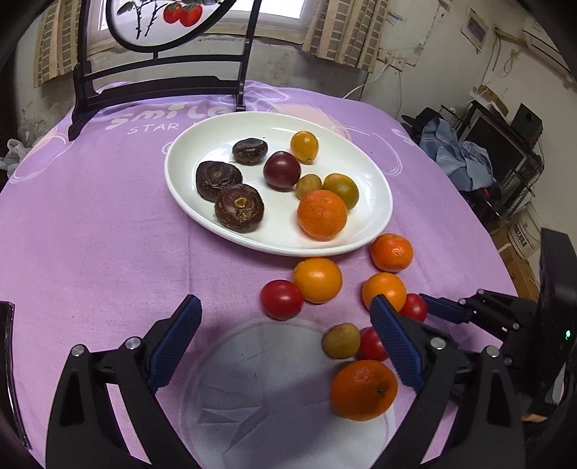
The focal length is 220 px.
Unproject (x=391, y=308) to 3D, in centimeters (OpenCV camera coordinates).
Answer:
(5.0, 3.4, 9.3)

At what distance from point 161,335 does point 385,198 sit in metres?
0.244

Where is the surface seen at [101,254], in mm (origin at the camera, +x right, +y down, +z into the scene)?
(-162, 15, 145)

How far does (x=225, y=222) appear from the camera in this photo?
17.2 centimetres

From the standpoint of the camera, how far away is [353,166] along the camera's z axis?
28.9 cm

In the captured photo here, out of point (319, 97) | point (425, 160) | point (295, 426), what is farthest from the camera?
point (319, 97)

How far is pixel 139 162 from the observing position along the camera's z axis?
0.722 ft

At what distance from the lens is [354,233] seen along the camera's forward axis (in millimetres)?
208

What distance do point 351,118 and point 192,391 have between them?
0.520 m

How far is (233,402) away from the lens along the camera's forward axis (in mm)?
112

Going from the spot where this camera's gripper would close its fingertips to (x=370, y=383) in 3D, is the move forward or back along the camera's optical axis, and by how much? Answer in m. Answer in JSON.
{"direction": "back", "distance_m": 0.025}

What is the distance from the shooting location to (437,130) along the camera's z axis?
2.706 feet

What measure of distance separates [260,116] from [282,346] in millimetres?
301

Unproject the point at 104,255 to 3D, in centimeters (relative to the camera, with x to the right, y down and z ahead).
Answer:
(-15.8, 1.5, 14.6)

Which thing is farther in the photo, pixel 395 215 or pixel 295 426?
pixel 395 215

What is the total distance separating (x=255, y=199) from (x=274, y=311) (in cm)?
9.2

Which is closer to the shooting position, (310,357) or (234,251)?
(310,357)

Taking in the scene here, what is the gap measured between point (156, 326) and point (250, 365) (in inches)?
3.03

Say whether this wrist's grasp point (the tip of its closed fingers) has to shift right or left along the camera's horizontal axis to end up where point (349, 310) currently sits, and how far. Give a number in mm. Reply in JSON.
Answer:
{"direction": "right", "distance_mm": 54}

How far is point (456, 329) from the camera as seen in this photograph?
175 millimetres

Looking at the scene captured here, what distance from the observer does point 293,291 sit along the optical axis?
0.148 meters

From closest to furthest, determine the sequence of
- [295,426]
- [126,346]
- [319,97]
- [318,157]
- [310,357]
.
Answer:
[126,346]
[295,426]
[310,357]
[318,157]
[319,97]

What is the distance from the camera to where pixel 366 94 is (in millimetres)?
947

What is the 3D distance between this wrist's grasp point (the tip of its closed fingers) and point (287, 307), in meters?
0.018

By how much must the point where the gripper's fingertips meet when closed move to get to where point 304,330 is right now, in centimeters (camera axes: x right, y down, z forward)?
(1.5, 3.4, 2.4)

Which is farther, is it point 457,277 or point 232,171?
point 457,277

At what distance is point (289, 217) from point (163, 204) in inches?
4.93
